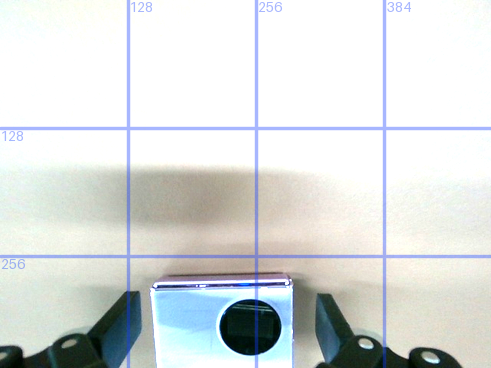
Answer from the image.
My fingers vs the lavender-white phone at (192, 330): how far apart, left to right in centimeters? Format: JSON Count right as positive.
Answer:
{"right_cm": -1.9}
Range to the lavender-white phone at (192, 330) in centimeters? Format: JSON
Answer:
{"answer_cm": 15.5}
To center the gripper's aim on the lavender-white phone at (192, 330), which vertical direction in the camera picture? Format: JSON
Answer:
{"answer": "down"}
